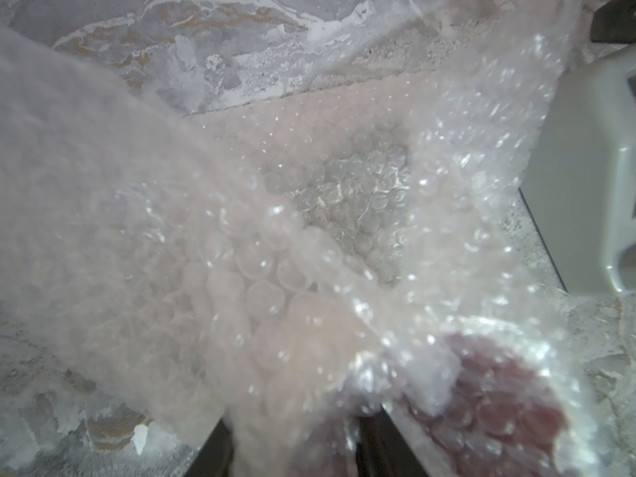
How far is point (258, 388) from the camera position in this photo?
0.255 ft

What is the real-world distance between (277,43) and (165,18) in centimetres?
5.8

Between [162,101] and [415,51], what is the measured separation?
0.145 metres

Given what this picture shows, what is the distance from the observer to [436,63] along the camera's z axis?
0.543 ft

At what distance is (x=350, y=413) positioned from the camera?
0.245 feet

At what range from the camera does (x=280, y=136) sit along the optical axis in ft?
0.469

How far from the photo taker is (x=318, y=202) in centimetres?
14.4

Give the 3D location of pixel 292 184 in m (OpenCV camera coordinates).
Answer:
(-0.014, -0.027, 0.142)

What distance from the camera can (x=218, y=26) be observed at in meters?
0.140

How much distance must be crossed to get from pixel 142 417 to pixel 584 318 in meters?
0.257

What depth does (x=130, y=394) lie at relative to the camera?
11.8 centimetres

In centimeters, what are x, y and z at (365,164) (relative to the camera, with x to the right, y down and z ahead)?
(2.6, -3.9, 15.1)

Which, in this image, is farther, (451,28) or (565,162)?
(451,28)

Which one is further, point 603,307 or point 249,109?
point 603,307

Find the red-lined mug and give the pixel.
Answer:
(498, 404)

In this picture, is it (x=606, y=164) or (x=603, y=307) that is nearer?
(x=606, y=164)

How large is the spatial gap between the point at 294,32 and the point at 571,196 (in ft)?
0.554

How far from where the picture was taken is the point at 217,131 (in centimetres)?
13.7
